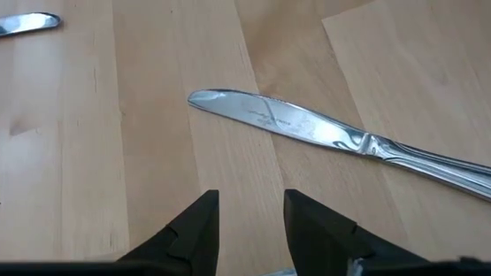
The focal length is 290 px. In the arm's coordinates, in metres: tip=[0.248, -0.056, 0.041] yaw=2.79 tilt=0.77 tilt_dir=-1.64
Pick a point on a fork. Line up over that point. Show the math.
Fork: pixel (287, 273)
Going straight down, the gripper lands at: (266, 223)
Offset right in the picture ≈ 0.009 m
Offset up in the picture ≈ -0.024 m
Picture right, in the arm's axes = (cos(yaw), sin(yaw)) = (cos(2.79), sin(2.79)) = (-0.939, 0.344)
Picture up, in the arm's axes = (-sin(yaw), cos(yaw)) = (-0.344, -0.939)
Move = offset right * picture right + offset up * picture up = 0.009 * (-0.939, 0.344) + (-0.024) * (-0.344, -0.939) = (0.000, 0.026) m
Goal = tip + move = (0.248, -0.056) + (0.000, 0.026) = (0.248, -0.030) m
Length of the move = sqrt(0.000^2 + 0.026^2) = 0.026 m
Lined up before the move (within 0.02 m)? 0.026 >= 0.02, so no
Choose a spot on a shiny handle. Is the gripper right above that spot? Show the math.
Shiny handle: pixel (482, 180)
Going straight down, the gripper lands at: (266, 223)
Offset right in the picture ≈ 0.096 m
Offset up in the picture ≈ 0.014 m
Picture right, in the arm's axes = (cos(yaw), sin(yaw)) = (cos(2.79), sin(2.79)) = (-0.939, 0.344)
Picture up, in the arm's axes = (-sin(yaw), cos(yaw)) = (-0.344, -0.939)
Move = offset right * picture right + offset up * picture up = 0.096 * (-0.939, 0.344) + 0.014 * (-0.344, -0.939) = (-0.095, 0.020) m
Goal = tip + move = (0.248, -0.056) + (-0.095, 0.020) = (0.153, -0.036) m
Length of the move = sqrt((-0.095)^2 + 0.020^2) = 0.097 m
Lined up (within 0.02 m)? 0.097 >= 0.02, so no
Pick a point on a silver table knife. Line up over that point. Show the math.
Silver table knife: pixel (19, 23)
Going straight down, the gripper lands at: (266, 223)
Offset right in the picture ≈ -0.201 m
Offset up in the picture ≈ 0.174 m
Picture right, in the arm's axes = (cos(yaw), sin(yaw)) = (cos(2.79), sin(2.79)) = (-0.939, 0.344)
Picture up, in the arm's axes = (-sin(yaw), cos(yaw)) = (-0.344, -0.939)
Move = offset right * picture right + offset up * picture up = -0.201 * (-0.939, 0.344) + 0.174 * (-0.344, -0.939) = (0.129, -0.233) m
Goal = tip + move = (0.248, -0.056) + (0.129, -0.233) = (0.377, -0.289) m
Length of the move = sqrt(0.129^2 + (-0.233)^2) = 0.266 m
Lined up before the move (within 0.02 m)? 0.266 >= 0.02, so no
